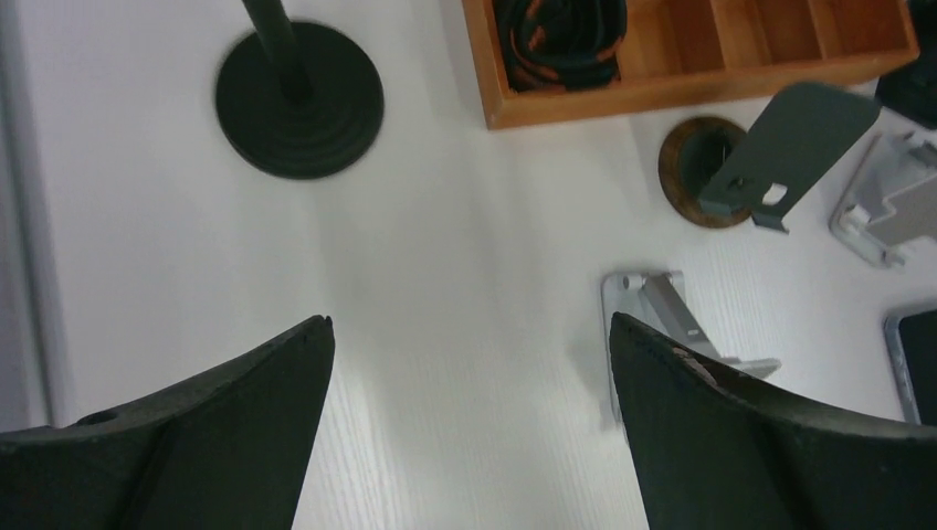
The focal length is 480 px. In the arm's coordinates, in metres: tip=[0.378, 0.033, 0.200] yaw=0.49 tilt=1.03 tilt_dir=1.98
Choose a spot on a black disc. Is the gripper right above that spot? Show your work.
Black disc: pixel (304, 138)
Spot straight below the gripper: (437, 331)
Offset right in the picture ≈ -0.091 m
Offset up in the picture ≈ 0.128 m
Picture right, in the arm's axes = (cos(yaw), sin(yaw)) = (cos(0.49), sin(0.49)) = (0.882, 0.471)
Picture up, in the arm's axes = (-sin(yaw), cos(yaw)) = (-0.471, 0.882)
Move = offset right × picture right + offset up × picture up = -0.091 × (0.882, 0.471) + 0.128 × (-0.471, 0.882) = (-0.141, 0.070) m
Target = tip + move = (0.378, 0.033) + (-0.141, 0.070) = (0.237, 0.103) m
Length of the move = √((-0.141)² + 0.070²) = 0.157 m
Lined up (within 0.02 m)? 0.157 ≥ 0.02, so no
